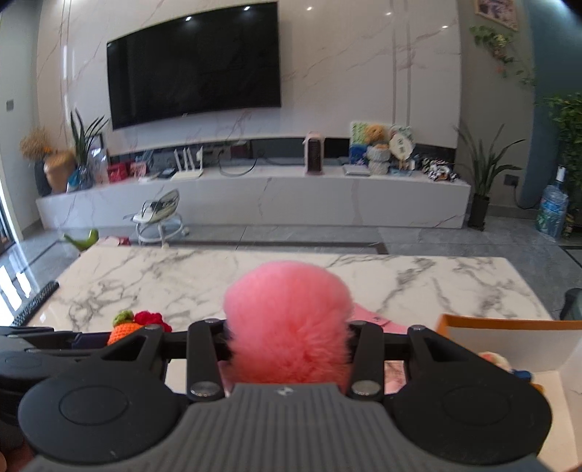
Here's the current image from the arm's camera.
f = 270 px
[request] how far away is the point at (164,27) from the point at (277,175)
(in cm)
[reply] 127.7 cm
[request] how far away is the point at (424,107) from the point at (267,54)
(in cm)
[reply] 105.6 cm
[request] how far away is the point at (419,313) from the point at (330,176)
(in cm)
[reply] 121.3 cm
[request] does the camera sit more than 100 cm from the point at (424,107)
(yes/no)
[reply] Yes.
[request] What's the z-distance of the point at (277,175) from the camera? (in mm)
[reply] The camera is 1572 mm from the point at (277,175).
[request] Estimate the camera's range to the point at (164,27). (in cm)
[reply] 124.1 cm or so.
